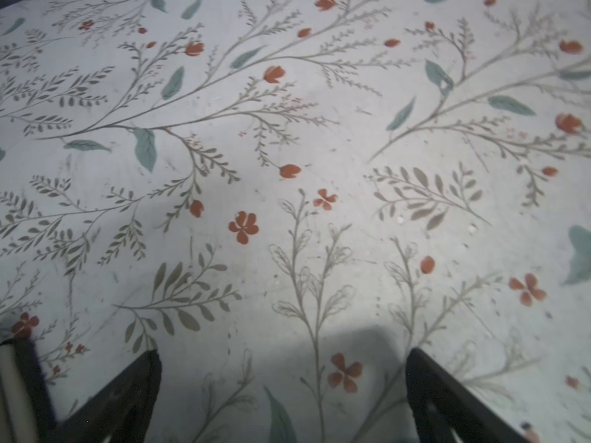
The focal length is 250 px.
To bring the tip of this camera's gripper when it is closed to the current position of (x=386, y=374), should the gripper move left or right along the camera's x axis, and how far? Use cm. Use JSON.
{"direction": "right", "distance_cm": 4.3}

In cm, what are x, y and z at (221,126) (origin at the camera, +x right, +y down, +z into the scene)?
(-4.9, -5.8, 16.1)

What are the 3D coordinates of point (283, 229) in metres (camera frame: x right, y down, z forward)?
(-0.006, 0.004, 0.130)

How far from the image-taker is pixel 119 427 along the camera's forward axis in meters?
0.07

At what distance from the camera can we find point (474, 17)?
0.17 metres

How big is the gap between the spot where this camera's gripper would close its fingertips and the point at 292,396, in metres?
0.02

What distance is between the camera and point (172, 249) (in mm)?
133

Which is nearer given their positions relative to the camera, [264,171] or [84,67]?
[264,171]

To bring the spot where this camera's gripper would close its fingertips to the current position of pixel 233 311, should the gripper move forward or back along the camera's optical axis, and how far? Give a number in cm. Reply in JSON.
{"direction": "forward", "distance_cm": 2.4}

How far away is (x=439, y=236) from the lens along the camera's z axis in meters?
0.12

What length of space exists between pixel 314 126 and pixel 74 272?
161mm

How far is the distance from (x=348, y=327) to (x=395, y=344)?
0.78 inches

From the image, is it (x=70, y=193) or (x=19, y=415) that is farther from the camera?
(x=70, y=193)

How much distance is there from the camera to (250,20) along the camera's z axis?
19.7cm

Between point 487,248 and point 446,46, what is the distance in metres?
0.12

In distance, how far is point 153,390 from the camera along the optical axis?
8.8 cm

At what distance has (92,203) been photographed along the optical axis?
0.15 m

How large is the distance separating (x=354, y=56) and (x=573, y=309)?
166 millimetres

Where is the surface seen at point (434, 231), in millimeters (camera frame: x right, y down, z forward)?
(66, 5, 122)

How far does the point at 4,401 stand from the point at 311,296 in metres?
0.14

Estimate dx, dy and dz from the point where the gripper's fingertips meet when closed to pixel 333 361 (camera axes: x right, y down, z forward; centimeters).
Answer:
(2.2, 0.5, 1.3)

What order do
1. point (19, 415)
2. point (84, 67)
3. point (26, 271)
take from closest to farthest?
1. point (19, 415)
2. point (26, 271)
3. point (84, 67)

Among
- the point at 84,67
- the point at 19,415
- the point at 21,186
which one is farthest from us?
the point at 84,67

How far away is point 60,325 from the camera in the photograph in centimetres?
12.4

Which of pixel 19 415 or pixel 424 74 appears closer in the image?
pixel 19 415

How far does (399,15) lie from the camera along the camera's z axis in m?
0.18
